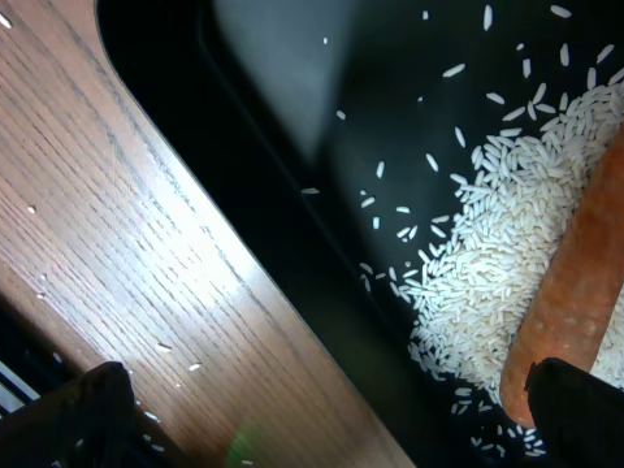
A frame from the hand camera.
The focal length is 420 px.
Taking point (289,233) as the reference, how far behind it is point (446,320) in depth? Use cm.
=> 2.7 centimetres
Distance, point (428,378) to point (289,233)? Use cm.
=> 10.1 centimetres
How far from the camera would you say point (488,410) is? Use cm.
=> 19.8 centimetres
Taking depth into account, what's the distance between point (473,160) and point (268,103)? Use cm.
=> 7.5 centimetres
